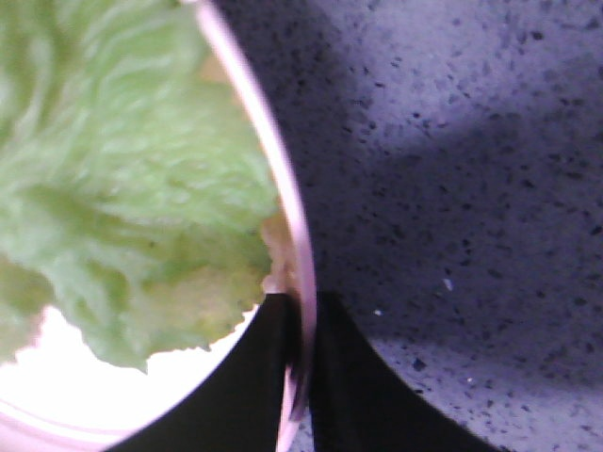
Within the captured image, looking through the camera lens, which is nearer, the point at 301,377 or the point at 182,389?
the point at 301,377

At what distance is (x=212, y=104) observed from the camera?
0.10 meters

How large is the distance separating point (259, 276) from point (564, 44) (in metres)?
0.09

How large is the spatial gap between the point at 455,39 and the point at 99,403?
152 mm

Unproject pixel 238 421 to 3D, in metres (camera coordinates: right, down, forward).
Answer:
(-0.009, 0.029, 0.065)

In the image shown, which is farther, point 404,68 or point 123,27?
point 404,68

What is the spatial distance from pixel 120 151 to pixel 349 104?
57 millimetres

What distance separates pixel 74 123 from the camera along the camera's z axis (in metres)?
0.11

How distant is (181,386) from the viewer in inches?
5.65

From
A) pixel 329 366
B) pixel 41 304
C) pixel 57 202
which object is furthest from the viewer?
pixel 41 304

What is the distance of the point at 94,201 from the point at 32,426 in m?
0.10

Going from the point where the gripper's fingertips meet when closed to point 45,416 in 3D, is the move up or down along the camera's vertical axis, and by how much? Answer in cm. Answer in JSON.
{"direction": "down", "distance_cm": 4.1}

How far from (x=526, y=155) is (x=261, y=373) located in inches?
3.06

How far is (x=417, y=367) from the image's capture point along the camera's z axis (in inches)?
4.98

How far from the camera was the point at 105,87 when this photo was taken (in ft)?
0.33

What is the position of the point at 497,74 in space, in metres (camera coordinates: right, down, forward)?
(0.046, -0.032, 0.109)

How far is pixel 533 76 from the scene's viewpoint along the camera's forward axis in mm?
106

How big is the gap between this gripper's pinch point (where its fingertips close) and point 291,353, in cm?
1.2

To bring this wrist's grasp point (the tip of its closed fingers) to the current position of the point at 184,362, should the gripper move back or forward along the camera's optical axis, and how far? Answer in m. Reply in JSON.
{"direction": "forward", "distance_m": 0.019}

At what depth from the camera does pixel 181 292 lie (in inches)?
4.44

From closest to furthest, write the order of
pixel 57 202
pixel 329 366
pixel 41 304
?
pixel 329 366
pixel 57 202
pixel 41 304

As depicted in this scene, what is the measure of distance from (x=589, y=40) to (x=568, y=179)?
30 millimetres

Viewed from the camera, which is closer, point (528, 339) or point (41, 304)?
point (528, 339)

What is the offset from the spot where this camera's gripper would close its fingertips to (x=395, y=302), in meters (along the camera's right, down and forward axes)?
(0.025, -0.006, 0.005)

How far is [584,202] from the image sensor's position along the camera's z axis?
0.11m

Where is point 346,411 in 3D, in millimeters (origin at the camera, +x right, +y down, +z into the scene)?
(7, 29, 69)

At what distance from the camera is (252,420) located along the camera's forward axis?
65 mm
